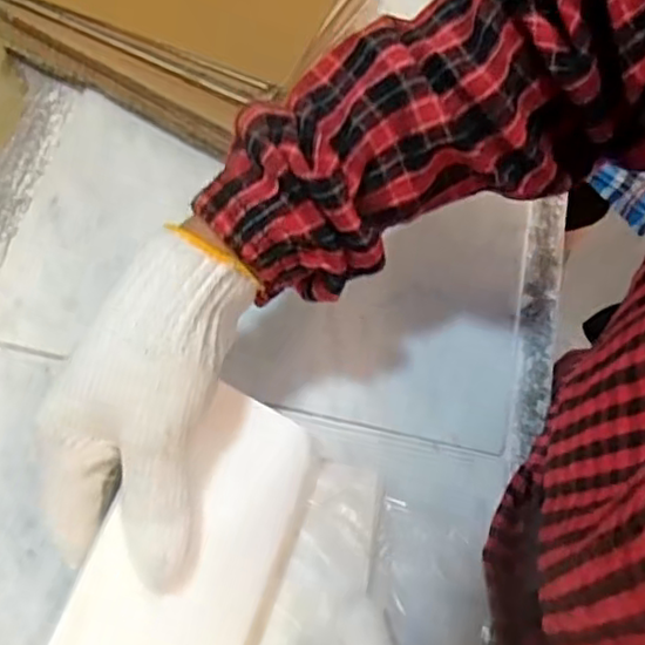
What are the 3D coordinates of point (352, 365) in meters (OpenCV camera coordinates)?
(0.017, 0.024, 0.432)

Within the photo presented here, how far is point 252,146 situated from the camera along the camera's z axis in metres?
0.294

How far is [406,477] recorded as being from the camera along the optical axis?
408 mm

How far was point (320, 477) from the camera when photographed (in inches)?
15.21

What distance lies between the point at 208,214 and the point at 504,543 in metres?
0.208

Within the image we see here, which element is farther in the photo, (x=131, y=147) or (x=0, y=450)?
(x=131, y=147)

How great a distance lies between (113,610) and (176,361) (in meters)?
0.101

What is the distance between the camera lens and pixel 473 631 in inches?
14.68

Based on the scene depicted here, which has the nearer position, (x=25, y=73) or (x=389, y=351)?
(x=389, y=351)

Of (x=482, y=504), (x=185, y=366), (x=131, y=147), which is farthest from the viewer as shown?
(x=131, y=147)

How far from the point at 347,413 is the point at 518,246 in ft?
0.519

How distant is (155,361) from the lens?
29.2cm

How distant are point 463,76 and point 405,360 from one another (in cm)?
18.1

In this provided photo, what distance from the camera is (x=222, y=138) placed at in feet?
1.546

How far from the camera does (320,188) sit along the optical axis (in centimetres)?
29.0

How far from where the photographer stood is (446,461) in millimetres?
413

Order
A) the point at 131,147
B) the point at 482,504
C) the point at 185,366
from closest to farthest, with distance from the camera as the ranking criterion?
1. the point at 185,366
2. the point at 482,504
3. the point at 131,147

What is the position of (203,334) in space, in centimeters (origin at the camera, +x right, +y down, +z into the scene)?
(-4.7, 0.5, 30.0)

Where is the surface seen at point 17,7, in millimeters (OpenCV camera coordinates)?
(-200, -206, 493)

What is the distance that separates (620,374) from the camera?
0.855ft

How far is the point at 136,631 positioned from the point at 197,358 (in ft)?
0.361

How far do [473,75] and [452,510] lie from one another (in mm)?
220

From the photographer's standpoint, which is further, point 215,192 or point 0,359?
point 0,359
